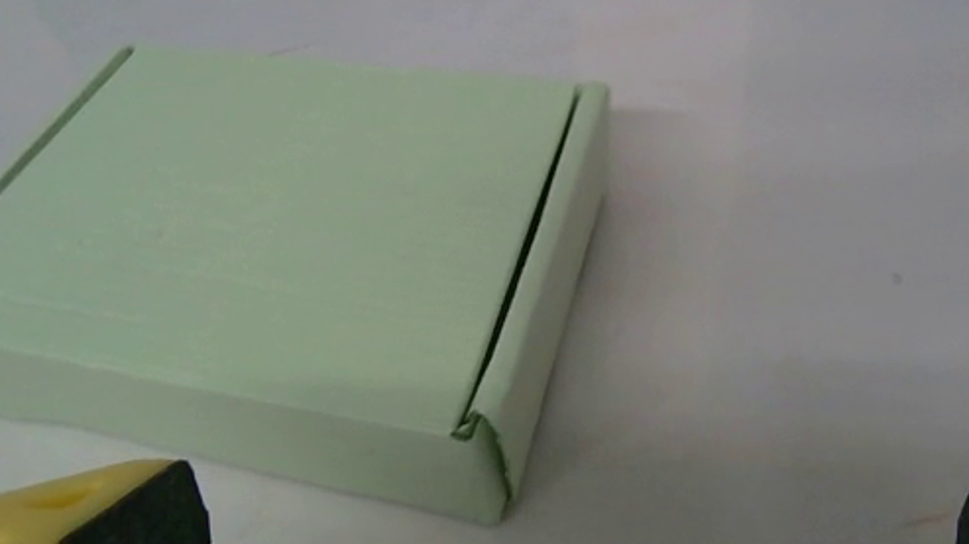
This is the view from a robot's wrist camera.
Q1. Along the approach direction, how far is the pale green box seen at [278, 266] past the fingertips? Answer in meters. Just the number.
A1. 0.081

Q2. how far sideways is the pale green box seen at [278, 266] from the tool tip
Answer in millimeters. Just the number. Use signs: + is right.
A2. -67

